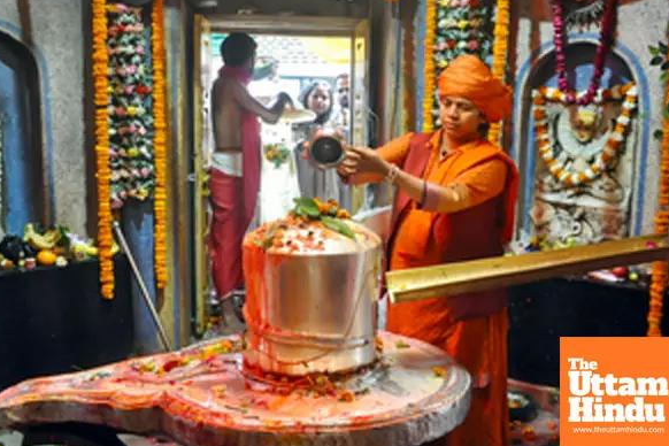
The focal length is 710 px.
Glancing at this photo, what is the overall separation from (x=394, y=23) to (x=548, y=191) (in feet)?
5.26

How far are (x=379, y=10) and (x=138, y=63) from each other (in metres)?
1.78

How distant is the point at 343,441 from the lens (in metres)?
2.01

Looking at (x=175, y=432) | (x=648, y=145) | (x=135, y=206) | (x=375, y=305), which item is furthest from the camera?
(x=135, y=206)

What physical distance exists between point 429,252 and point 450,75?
0.76 meters

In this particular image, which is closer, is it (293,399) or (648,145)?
(293,399)

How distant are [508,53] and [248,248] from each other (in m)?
3.10

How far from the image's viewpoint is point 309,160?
8.96 ft

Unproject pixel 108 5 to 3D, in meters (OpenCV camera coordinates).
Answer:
(-1.51, -1.46, 4.77)

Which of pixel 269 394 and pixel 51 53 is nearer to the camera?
pixel 269 394

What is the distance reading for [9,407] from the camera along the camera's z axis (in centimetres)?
231

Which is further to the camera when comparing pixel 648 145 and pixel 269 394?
pixel 648 145

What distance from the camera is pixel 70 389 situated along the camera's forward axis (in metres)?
2.38

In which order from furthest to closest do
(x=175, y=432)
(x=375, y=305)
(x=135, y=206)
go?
(x=135, y=206) → (x=375, y=305) → (x=175, y=432)

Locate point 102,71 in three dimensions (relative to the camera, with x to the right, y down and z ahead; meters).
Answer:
(-1.56, -1.02, 4.78)

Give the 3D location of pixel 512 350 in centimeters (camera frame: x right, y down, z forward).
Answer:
(120, 86, 480)

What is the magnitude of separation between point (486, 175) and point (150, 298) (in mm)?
3107

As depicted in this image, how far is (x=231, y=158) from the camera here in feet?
17.8

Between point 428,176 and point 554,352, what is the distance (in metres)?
2.09

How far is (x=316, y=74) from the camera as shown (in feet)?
17.6

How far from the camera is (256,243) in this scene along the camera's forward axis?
2.40 meters

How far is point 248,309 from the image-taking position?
8.12ft

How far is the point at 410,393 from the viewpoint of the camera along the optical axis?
227 cm
